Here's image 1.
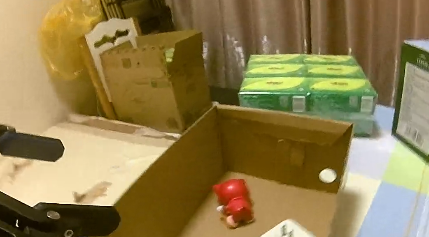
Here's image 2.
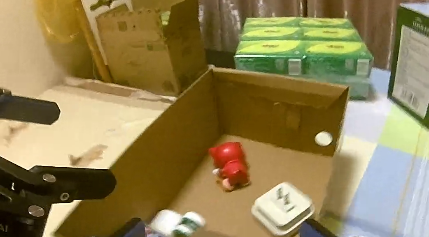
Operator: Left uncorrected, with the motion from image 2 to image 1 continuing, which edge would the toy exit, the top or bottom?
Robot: bottom
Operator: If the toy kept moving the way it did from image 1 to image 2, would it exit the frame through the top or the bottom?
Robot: the top
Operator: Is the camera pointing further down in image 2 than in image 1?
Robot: yes
